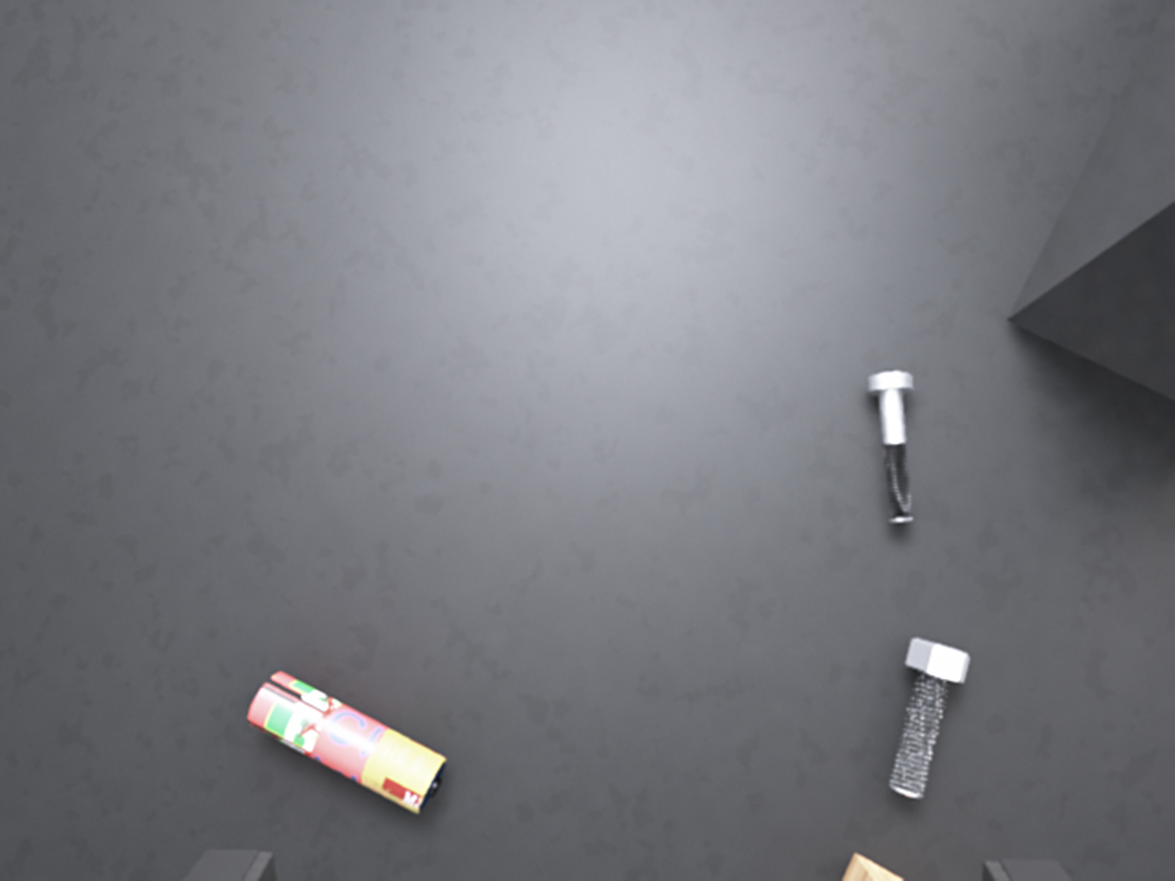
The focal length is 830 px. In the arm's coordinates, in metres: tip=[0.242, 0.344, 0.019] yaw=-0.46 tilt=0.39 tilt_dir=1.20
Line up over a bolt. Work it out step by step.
Bolt: at (924, 711)
Going straight down, the gripper lands at: (635, 752)
Error right in the picture: about 0.071 m
Error up in the picture: about 0.012 m
Picture right, in the arm's axes = (cos(yaw), sin(yaw)) = (cos(-0.46), sin(-0.46)) = (0.896, -0.444)
Picture up, in the arm's axes = (-sin(yaw), cos(yaw)) = (0.444, 0.896)
Move = error right * picture right + error up * picture up = 0.071 * (0.896, -0.444) + 0.012 * (0.444, 0.896) = (0.069, -0.021) m
Target = tip + move = (0.242, 0.344) + (0.069, -0.021) = (0.311, 0.323) m
Length of the move = sqrt(0.069^2 + (-0.021)^2) = 0.072 m
Lined up to begin with (within 0.02 m)? 0.072 >= 0.02, so no
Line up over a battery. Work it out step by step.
Battery: at (347, 742)
Going straight down, the gripper lands at: (635, 752)
Error right in the picture: about -0.072 m
Error up in the picture: about 0.005 m
Picture right, in the arm's axes = (cos(yaw), sin(yaw)) = (cos(-0.46), sin(-0.46)) = (0.896, -0.444)
Picture up, in the arm's axes = (-sin(yaw), cos(yaw)) = (0.444, 0.896)
Move = error right * picture right + error up * picture up = -0.072 * (0.896, -0.444) + 0.005 * (0.444, 0.896) = (-0.062, 0.036) m
Target = tip + move = (0.242, 0.344) + (-0.062, 0.036) = (0.180, 0.380) m
Length of the move = sqrt((-0.062)^2 + 0.036^2) = 0.072 m
Lined up to begin with (within 0.02 m)? 0.072 >= 0.02, so no
